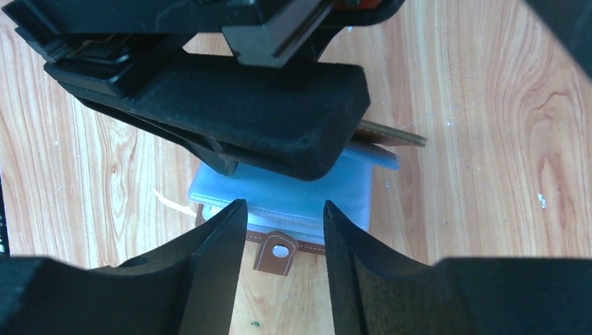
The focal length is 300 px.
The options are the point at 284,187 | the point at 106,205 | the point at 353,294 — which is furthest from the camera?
the point at 106,205

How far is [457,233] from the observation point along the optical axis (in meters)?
0.199

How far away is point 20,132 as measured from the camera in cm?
19.5

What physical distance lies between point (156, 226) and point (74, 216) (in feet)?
0.178

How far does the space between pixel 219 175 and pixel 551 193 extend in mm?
213

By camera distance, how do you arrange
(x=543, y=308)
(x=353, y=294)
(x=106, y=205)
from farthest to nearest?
(x=106, y=205)
(x=353, y=294)
(x=543, y=308)

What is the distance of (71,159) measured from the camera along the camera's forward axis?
0.641ft

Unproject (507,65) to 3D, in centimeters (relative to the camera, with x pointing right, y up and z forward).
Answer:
(13.8, 6.6, 19.7)

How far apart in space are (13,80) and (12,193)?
73 mm

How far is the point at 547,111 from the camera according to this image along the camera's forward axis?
198 mm

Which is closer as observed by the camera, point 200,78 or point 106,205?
point 200,78

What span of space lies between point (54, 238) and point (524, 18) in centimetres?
33.9

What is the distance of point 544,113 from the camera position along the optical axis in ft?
0.649

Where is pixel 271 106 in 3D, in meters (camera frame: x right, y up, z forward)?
(-0.005, 0.011, 0.057)

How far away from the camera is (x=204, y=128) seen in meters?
0.062

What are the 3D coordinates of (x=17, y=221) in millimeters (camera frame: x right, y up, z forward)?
(-182, -35, 196)

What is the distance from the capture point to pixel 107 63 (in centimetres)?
7.9

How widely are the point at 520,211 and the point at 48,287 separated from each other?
242mm

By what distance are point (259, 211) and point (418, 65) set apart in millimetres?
138

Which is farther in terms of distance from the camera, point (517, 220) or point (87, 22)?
point (517, 220)

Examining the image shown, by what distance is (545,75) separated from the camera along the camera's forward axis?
0.647 feet

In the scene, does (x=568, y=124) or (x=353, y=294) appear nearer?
(x=353, y=294)

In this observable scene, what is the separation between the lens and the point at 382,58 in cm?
19.6
